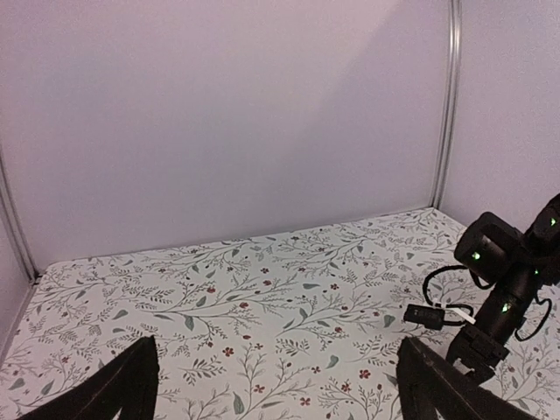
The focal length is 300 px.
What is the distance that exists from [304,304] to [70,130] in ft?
1.852

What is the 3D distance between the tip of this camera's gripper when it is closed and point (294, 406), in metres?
0.298

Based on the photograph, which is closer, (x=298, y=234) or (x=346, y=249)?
(x=346, y=249)

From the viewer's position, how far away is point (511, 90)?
58.3 cm

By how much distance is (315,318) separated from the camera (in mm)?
464

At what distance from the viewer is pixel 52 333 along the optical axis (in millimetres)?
381

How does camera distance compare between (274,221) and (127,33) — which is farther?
(274,221)

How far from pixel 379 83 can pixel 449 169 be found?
0.394m

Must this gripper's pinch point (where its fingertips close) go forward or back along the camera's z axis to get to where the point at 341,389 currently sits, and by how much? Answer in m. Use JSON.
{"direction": "forward", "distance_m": 0.243}

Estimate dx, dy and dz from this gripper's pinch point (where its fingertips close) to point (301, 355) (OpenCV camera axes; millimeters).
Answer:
(34, 165, 301)

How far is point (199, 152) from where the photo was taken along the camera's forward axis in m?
0.608

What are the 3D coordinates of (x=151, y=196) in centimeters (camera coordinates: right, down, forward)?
(-27.1, -2.0, 60.7)

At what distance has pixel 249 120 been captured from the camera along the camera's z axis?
24.34 inches

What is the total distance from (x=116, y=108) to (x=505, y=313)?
0.706m

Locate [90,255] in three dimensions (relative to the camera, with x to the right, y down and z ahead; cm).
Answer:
(-43.9, 11.6, 60.2)

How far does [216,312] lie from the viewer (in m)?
0.473

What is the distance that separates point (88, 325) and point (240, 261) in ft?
1.084

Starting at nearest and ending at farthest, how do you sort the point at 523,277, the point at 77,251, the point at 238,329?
the point at 523,277 → the point at 238,329 → the point at 77,251

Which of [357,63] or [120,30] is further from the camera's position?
[357,63]

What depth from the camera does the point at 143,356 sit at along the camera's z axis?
0.268ft

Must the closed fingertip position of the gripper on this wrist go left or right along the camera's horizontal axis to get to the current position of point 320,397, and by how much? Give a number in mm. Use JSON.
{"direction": "right", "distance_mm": 55}

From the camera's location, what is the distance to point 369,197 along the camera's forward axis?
81.2 centimetres

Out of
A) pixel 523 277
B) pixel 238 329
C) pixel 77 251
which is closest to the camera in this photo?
pixel 523 277

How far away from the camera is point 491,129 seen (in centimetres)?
67.4

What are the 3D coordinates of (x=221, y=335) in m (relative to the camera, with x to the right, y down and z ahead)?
(-0.086, 0.200, 0.427)

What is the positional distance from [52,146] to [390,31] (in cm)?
83.4

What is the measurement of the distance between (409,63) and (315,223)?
511mm
